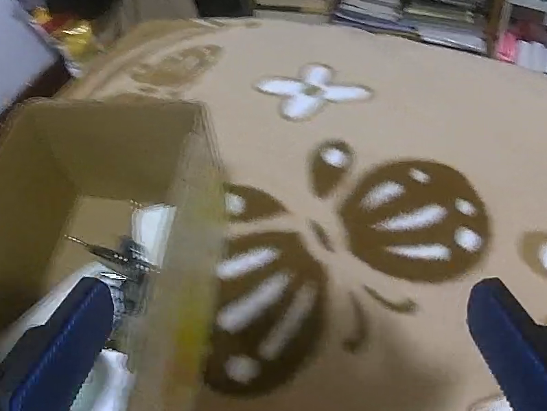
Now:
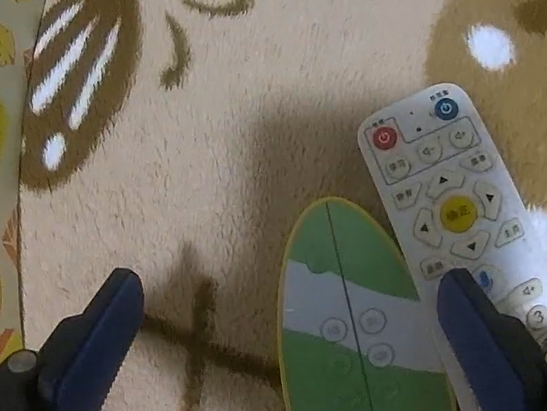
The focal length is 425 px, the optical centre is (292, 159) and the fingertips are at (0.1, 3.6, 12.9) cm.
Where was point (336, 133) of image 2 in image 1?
[462, 409]
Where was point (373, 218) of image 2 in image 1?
out of view
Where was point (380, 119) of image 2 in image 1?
[488, 405]
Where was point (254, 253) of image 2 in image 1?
out of view
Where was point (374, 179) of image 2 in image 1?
out of view
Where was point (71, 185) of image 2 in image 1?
[258, 401]
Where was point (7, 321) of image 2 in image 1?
out of view
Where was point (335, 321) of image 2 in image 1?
out of view
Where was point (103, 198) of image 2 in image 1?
out of view
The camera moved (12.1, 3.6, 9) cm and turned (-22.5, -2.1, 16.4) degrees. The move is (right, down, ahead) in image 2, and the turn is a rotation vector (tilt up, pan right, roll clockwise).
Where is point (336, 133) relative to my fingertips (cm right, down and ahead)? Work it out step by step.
In image 1: (462, 409)
Lens distortion: too large to triangulate
Estimated depth: about 15.6 cm
Right of the camera = (x - centre x) * depth / focal length = (336 - 292) * 15.6 / 425 = 1.6 cm
Down from the camera = (y - centre y) * depth / focal length = (133 - 159) * 15.6 / 425 = -1.0 cm
From the fingertips = (right, down, depth) - fingertips = (1.6, -1.0, 15.6) - (0.1, 3.6, 12.9) = (1.5, -4.6, 2.7) cm
Between the fingers? no
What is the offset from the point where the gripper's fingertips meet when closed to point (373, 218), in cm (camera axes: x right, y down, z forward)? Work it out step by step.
In image 1: out of view, so can't triangulate
Estimated depth: about 14.0 cm
Right of the camera = (x - centre x) * depth / focal length = (373 - 292) * 14.0 / 425 = 2.7 cm
Down from the camera = (y - centre y) * depth / focal length = (218 - 159) * 14.0 / 425 = 1.9 cm
From the fingertips = (right, down, depth) - fingertips = (2.7, 1.9, 14.0) - (0.1, 3.6, 12.9) = (2.6, -1.7, 1.1) cm
Between the fingers? maybe
